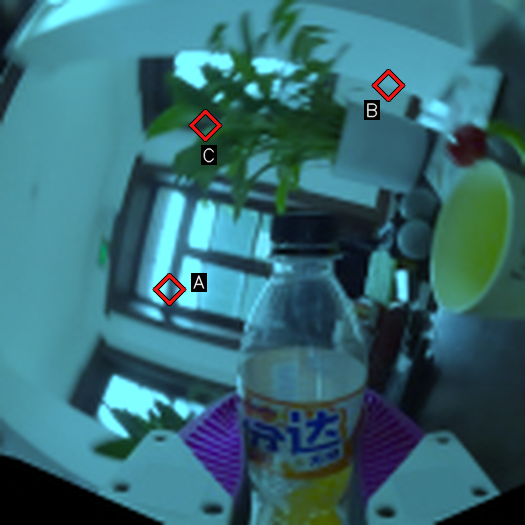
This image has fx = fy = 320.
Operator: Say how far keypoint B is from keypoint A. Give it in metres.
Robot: approximately 3.38 metres
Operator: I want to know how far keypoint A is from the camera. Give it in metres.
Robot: approximately 3.89 metres
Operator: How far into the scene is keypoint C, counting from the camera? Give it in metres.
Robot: approximately 3.42 metres
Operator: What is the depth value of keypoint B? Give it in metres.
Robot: approximately 1.26 metres
